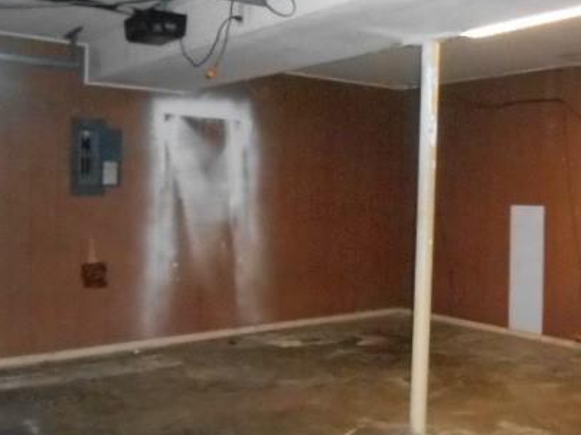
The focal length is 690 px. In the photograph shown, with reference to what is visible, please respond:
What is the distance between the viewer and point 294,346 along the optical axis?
614cm

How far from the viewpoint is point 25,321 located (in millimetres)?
5658

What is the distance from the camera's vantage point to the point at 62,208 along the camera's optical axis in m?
5.78

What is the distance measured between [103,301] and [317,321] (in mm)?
2212

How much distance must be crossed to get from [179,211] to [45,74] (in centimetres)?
158

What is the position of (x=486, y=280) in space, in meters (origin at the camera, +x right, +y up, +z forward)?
(2.00, -0.64, 6.90)

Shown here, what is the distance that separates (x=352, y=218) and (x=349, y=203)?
0.52 ft

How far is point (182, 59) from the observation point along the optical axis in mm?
4631

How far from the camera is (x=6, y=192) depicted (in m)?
5.54

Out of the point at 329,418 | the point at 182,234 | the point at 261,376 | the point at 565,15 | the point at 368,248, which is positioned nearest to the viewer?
the point at 565,15

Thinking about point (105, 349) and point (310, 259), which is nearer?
point (105, 349)

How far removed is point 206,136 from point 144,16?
7.59ft

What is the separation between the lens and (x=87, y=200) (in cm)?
589

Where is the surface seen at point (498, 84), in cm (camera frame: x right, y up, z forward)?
(209, 134, 679)

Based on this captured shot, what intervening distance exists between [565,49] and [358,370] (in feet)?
9.96

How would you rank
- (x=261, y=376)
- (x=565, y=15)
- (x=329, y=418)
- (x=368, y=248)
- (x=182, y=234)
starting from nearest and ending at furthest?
1. (x=565, y=15)
2. (x=329, y=418)
3. (x=261, y=376)
4. (x=182, y=234)
5. (x=368, y=248)

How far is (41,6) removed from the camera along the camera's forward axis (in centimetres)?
453

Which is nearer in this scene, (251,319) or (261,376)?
(261,376)

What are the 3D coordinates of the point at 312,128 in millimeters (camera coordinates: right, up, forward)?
(227, 912, 7106)

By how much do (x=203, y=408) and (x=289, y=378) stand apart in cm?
87

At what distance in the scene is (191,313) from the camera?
21.2 feet

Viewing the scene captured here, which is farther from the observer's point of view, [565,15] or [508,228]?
[508,228]

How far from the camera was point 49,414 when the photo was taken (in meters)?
4.37
